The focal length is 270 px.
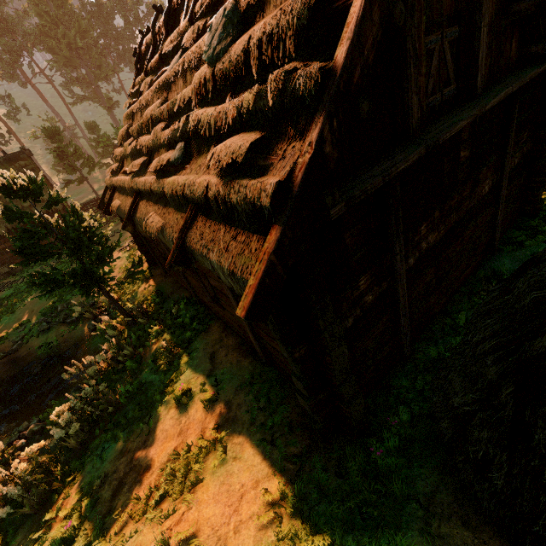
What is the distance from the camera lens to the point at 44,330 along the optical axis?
13.5 m

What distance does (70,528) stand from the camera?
4.80 meters

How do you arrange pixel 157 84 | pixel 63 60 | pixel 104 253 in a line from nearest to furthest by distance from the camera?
pixel 157 84 → pixel 104 253 → pixel 63 60

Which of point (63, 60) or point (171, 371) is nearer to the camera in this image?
point (171, 371)

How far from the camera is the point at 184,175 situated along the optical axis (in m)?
4.61

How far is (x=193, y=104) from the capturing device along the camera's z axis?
17.2 ft

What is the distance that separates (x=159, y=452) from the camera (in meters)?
5.43

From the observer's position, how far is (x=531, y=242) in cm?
662

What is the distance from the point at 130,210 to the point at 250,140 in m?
5.37

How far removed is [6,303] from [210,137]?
20596 mm

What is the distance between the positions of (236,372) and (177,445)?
5.88ft

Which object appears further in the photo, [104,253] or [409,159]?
[104,253]

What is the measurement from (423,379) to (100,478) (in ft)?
21.7

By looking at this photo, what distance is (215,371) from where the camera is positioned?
6.59 metres

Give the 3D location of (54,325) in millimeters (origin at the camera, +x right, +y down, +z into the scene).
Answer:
(-10840, 2599, 13523)

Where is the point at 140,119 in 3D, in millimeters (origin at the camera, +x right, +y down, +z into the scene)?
(-4294, -4956, 8836)

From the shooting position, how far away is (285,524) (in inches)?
141

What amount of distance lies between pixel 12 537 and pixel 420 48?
12.0 meters

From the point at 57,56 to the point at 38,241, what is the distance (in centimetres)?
5744

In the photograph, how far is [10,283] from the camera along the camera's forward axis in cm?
1961

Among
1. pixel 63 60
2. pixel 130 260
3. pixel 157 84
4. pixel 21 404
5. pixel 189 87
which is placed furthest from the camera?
pixel 63 60

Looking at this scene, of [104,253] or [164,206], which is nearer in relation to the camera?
[164,206]

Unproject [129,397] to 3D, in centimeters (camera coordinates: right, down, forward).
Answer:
(-390, 337, 740)
